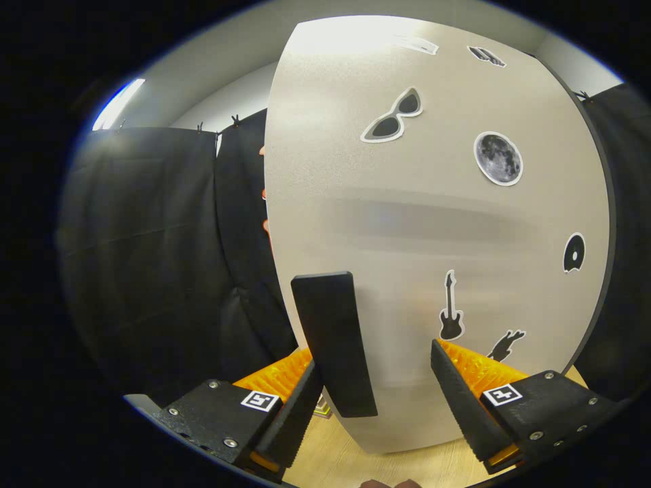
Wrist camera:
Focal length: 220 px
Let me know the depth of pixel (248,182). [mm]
It's about 891 millimetres away.
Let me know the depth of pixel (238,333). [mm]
It's about 867 millimetres away.
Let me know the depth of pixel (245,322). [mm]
It's about 898 millimetres away.
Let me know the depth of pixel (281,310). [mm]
It's about 862 millimetres away.
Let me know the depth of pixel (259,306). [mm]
It's about 899 millimetres away.
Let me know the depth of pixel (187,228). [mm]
It's about 836 millimetres away.
